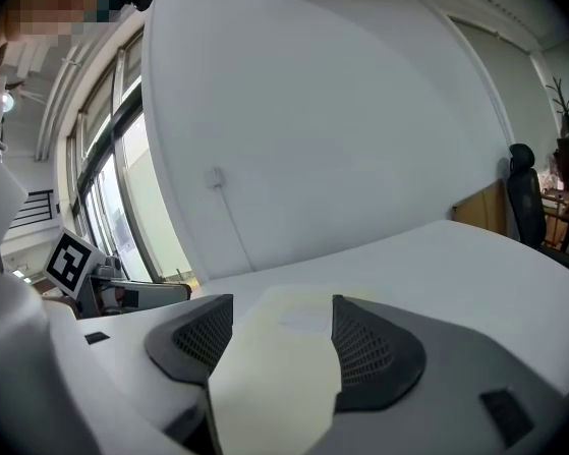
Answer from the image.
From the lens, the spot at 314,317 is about 241 mm away.
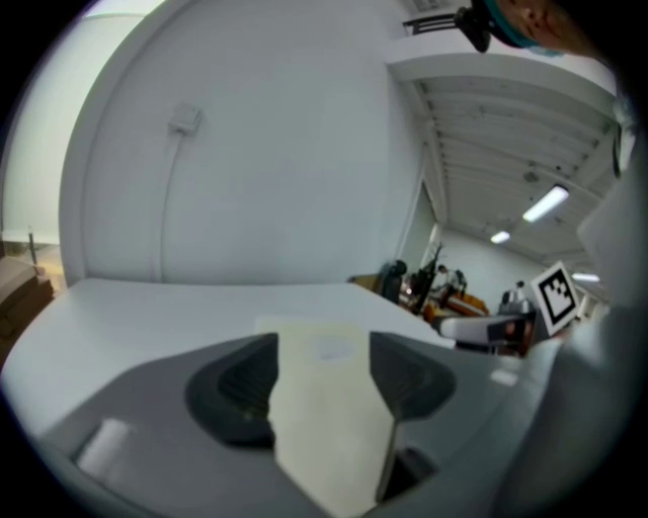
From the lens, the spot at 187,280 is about 406 mm away.
